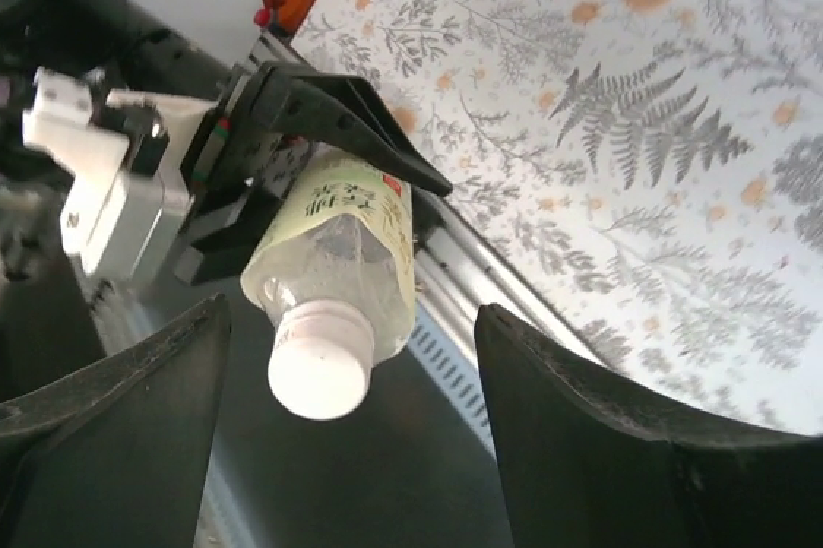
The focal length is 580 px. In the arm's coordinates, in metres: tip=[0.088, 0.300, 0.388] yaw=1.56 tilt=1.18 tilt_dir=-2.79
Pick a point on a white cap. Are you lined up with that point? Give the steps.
White cap: pixel (323, 342)
Where the gripper would land, going straight down: (678, 334)
Error right in the picture ≈ -0.017 m
Error up in the picture ≈ -0.008 m
Picture right, in the arm's axes = (cos(yaw), sin(yaw)) = (cos(1.56), sin(1.56)) = (0.011, 1.000)
Picture up, in the arm's axes = (-sin(yaw), cos(yaw)) = (-1.000, 0.011)
Move = error right · picture right + error up · picture up = -0.017 · (0.011, 1.000) + (-0.008) · (-1.000, 0.011) = (0.008, -0.017) m
Target = tip + move = (0.088, 0.300) + (0.008, -0.017) = (0.096, 0.283) m
Length of the move = √(0.008² + (-0.017)²) = 0.019 m
Lined up (within 0.02 m)? 0.019 < 0.02, so yes
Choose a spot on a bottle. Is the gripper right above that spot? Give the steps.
Bottle: pixel (328, 272)
Where the gripper would land, going straight down: (678, 334)
Error right in the picture ≈ -0.034 m
Error up in the picture ≈ 0.015 m
Picture right, in the arm's axes = (cos(yaw), sin(yaw)) = (cos(1.56), sin(1.56)) = (0.011, 1.000)
Picture up, in the arm's axes = (-sin(yaw), cos(yaw)) = (-1.000, 0.011)
Move = error right · picture right + error up · picture up = -0.034 · (0.011, 1.000) + 0.015 · (-1.000, 0.011) = (-0.015, -0.034) m
Target = tip + move = (0.088, 0.300) + (-0.015, -0.034) = (0.073, 0.266) m
Length of the move = √((-0.015)² + (-0.034)²) = 0.037 m
Lined up (within 0.02 m)? 0.037 ≥ 0.02, so no
